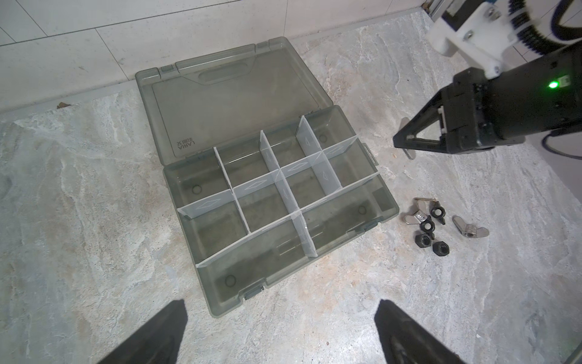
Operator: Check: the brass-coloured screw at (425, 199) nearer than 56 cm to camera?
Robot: yes
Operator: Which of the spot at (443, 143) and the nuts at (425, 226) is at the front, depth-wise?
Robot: spot at (443, 143)
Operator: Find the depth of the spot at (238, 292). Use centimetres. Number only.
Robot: 29.1
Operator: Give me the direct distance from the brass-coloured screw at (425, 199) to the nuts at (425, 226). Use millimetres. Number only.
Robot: 49
